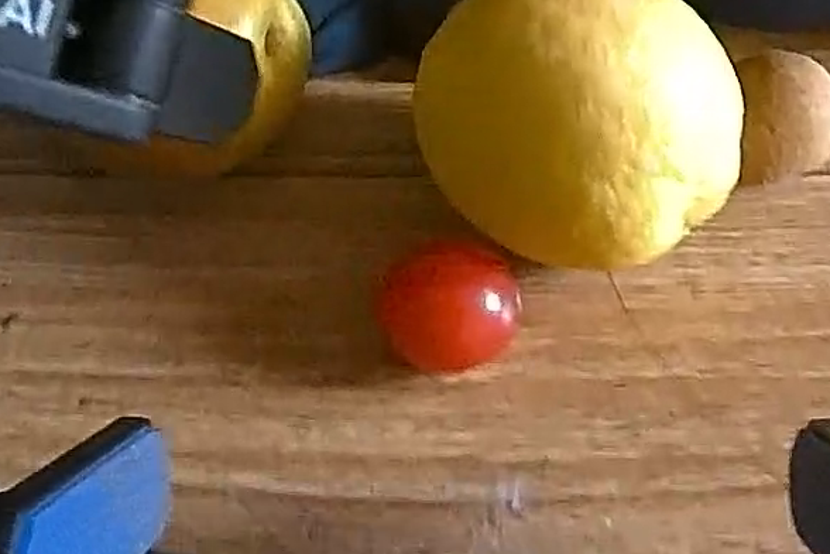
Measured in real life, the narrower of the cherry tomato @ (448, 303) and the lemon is the cherry tomato.
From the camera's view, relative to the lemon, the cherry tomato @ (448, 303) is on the left.
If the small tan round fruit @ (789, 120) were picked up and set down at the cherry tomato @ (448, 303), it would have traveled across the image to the left.
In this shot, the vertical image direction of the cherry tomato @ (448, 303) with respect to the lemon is down.
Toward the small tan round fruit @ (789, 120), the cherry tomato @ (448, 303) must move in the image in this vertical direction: up.
